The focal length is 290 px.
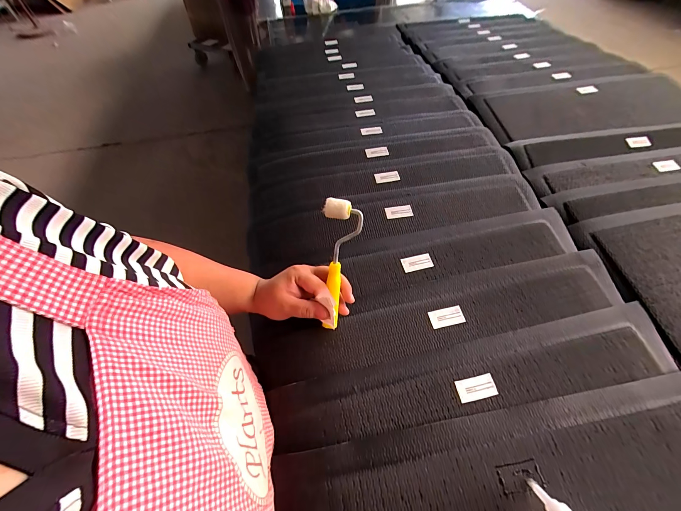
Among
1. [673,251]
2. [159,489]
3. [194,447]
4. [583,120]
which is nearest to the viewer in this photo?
[159,489]

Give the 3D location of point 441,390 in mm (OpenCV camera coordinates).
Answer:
(130, 173, 372)

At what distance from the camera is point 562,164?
631 mm

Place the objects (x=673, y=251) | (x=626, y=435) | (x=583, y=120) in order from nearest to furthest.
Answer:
(x=626, y=435), (x=673, y=251), (x=583, y=120)

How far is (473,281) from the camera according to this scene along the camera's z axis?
45.5cm

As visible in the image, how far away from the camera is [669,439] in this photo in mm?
331

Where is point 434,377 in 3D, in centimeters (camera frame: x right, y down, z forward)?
(12.4, 16.0, 38.1)

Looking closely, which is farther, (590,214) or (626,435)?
(590,214)

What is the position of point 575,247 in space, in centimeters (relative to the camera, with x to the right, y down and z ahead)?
(41.1, -1.4, 50.7)

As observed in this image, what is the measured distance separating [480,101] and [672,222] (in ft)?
1.586

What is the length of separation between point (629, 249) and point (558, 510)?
0.441m

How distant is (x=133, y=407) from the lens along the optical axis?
0.633 feet

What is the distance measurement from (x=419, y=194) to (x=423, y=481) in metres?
0.451

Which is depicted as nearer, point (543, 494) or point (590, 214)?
point (543, 494)

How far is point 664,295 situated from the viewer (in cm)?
45.7

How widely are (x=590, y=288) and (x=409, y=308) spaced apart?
0.280m

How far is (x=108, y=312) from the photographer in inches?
8.27

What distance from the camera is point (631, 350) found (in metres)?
0.394

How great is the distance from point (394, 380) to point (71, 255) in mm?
358

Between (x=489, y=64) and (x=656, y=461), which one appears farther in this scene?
(x=489, y=64)

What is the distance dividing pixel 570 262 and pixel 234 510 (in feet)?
1.797

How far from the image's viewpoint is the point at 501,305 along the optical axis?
1.424 ft

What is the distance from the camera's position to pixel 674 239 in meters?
0.500
